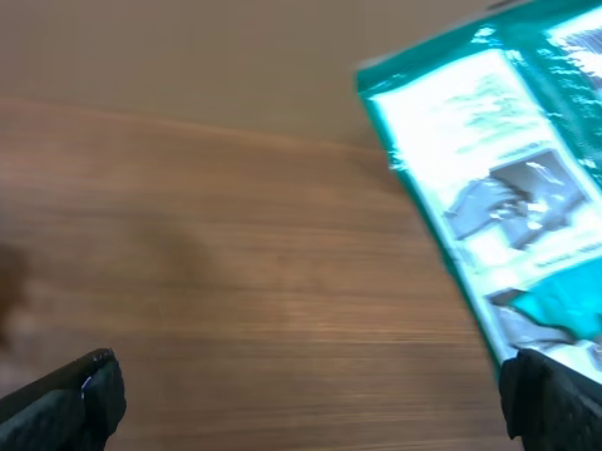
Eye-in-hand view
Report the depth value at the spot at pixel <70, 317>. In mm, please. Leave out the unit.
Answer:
295
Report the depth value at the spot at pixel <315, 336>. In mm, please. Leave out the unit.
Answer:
321
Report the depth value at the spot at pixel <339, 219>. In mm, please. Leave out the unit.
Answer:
464
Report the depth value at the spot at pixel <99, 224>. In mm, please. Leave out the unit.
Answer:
381
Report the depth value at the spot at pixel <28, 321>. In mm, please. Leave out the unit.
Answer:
286
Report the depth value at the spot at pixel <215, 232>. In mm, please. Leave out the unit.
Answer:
404
